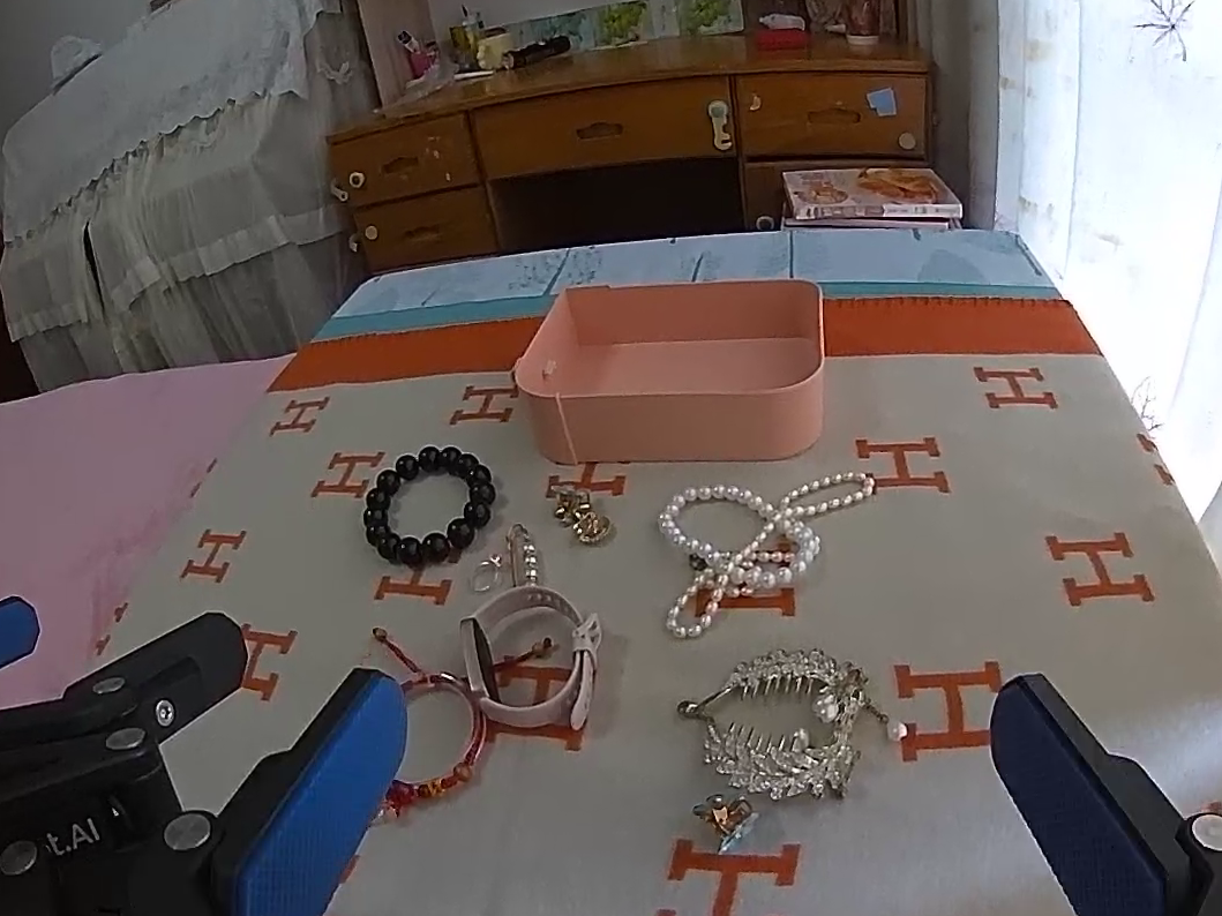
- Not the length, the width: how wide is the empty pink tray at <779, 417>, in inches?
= 8.6
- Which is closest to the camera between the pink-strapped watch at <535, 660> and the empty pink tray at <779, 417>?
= pink-strapped watch
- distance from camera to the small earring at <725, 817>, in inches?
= 10.5
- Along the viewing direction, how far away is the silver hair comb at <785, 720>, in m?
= 0.303
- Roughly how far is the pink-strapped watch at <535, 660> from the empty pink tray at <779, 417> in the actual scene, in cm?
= 20.3
